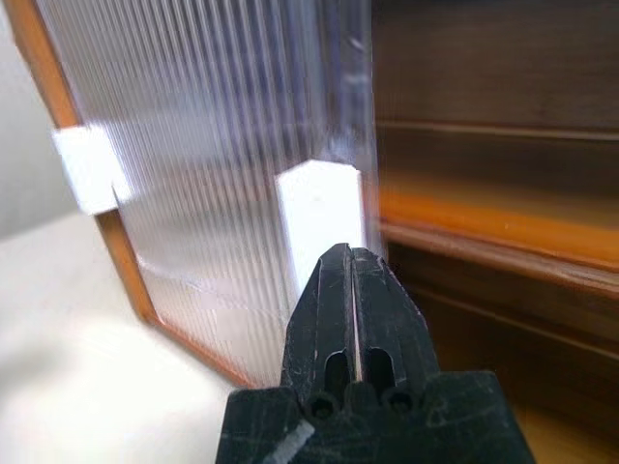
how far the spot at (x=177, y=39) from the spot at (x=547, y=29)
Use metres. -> 0.135
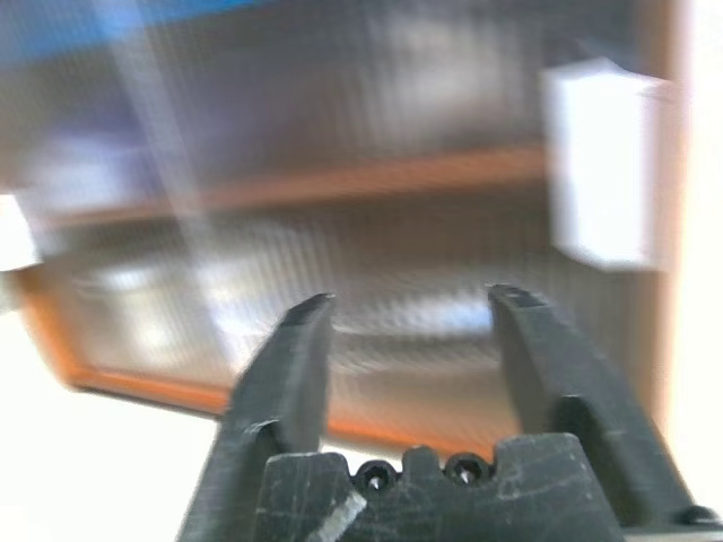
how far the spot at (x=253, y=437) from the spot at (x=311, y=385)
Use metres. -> 0.018
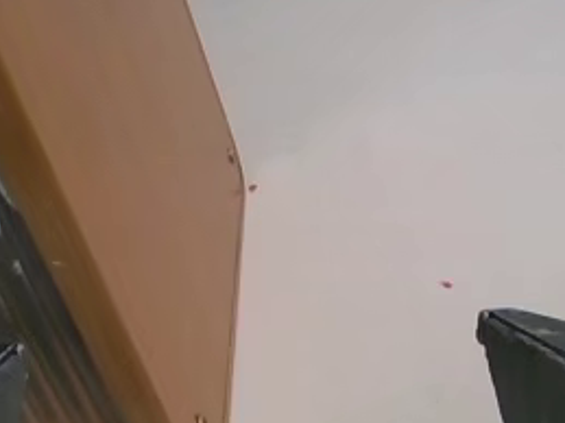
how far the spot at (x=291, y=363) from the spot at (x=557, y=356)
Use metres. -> 0.126
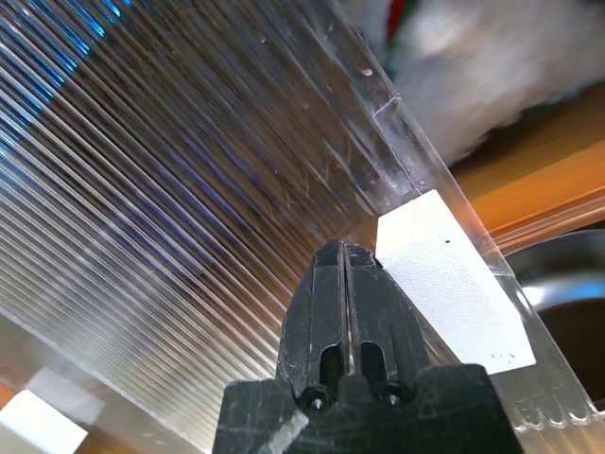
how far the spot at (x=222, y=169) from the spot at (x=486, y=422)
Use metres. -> 0.125
